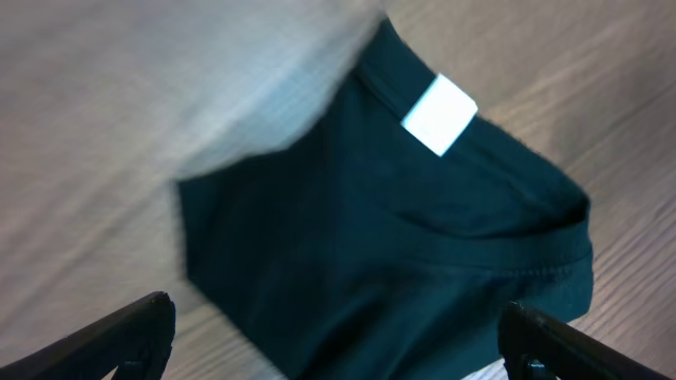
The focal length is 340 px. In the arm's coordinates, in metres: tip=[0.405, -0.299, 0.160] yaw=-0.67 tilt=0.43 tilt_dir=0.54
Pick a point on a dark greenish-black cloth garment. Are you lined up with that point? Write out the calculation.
Dark greenish-black cloth garment: pixel (370, 242)
Where the gripper would land: (302, 224)
Gap right in the picture ~ 0.051 m
Gap up in the picture ~ -0.014 m
Picture right, in the arm's axes = (cos(yaw), sin(yaw)) = (cos(-0.67), sin(-0.67)) = (0.784, -0.621)
Picture up, in the arm's axes = (-sin(yaw), cos(yaw)) = (0.621, 0.784)
Move = gap right * picture right + gap up * picture up = 0.051 * (0.784, -0.621) + (-0.014) * (0.621, 0.784) = (0.031, -0.043) m
Goal = tip + move = (0.405, -0.299) + (0.031, -0.043) = (0.436, -0.342) m
Length of the move = sqrt(0.031**2 + (-0.043)**2) = 0.053 m
Lined up (within 0.02 m)? 0.053 >= 0.02, so no
